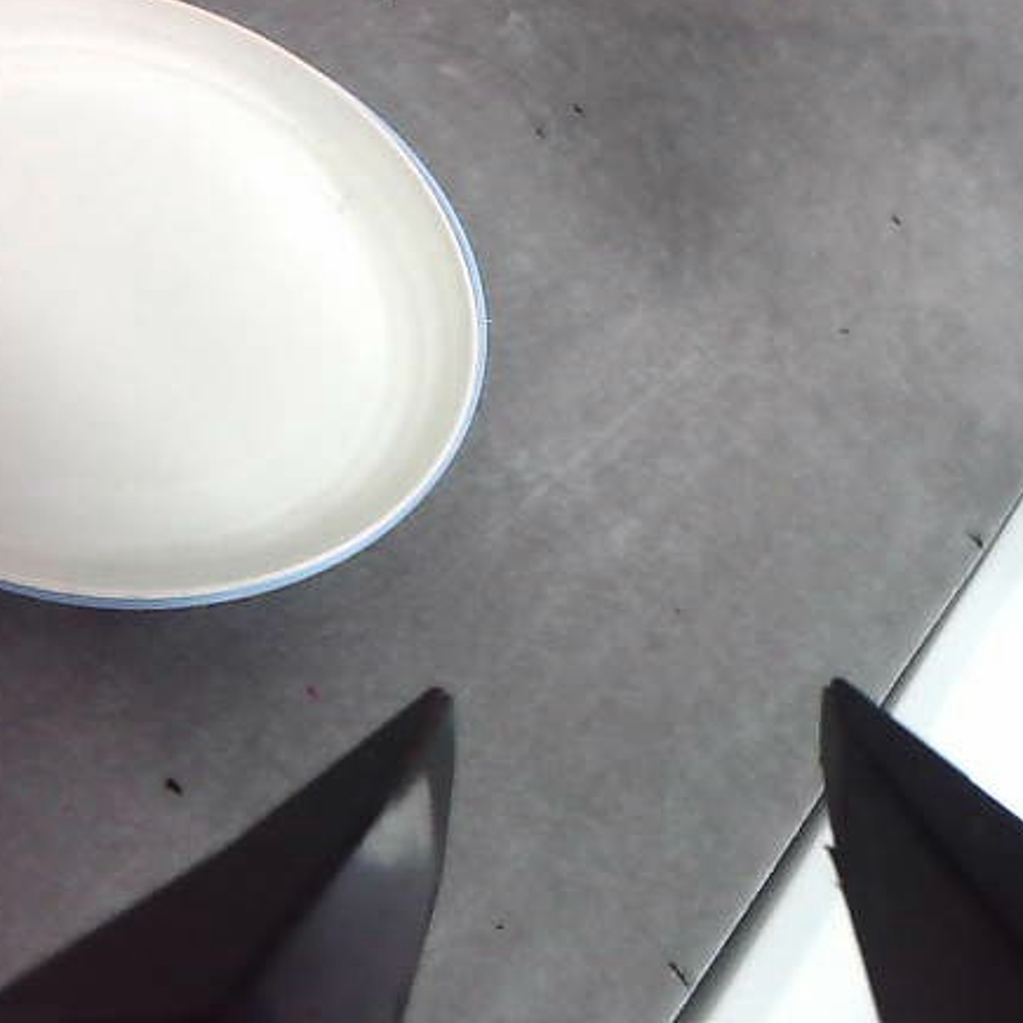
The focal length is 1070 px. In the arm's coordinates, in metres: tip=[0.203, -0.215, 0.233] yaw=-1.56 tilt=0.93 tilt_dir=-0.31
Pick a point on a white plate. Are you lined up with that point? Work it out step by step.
White plate: pixel (142, 283)
Spot straight below the gripper: (352, 919)
Offset right in the picture: about -0.088 m
Offset up in the picture: about 0.174 m
Picture right, in the arm's axes = (cos(yaw), sin(yaw)) = (cos(-1.56), sin(-1.56)) = (0.011, -1.000)
Picture up, in the arm's axes = (-sin(yaw), cos(yaw)) = (1.000, 0.011)
Move = offset right * picture right + offset up * picture up = -0.088 * (0.011, -1.000) + 0.174 * (1.000, 0.011) = (0.173, 0.090) m
Target = tip + move = (0.203, -0.215) + (0.173, 0.090) = (0.376, -0.125) m
Length of the move = sqrt(0.173^2 + 0.090^2) = 0.195 m
Lined up (within 0.02 m)? 0.195 >= 0.02, so no
